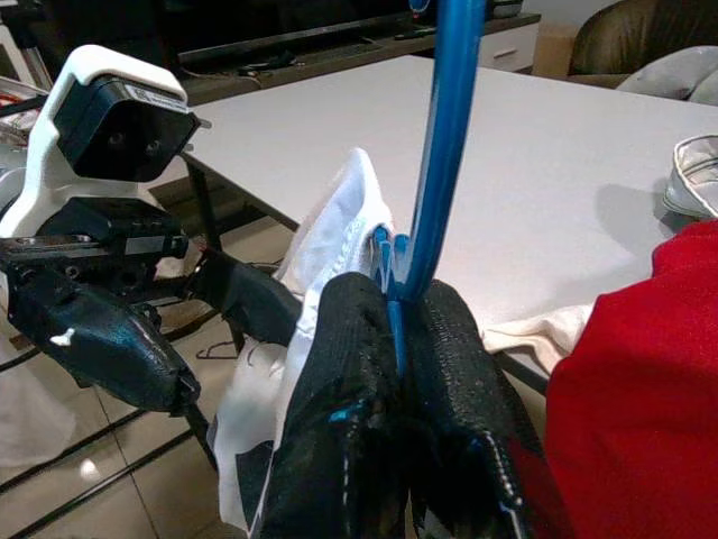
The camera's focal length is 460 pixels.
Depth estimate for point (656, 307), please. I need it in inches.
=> 8.9 in.
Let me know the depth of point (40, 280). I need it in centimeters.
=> 14.4 cm.
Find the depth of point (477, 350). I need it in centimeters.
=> 6.6 cm.
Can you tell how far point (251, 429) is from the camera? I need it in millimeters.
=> 196 mm.
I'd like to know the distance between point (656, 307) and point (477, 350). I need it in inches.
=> 8.2 in.
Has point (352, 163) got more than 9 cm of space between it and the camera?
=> Yes.
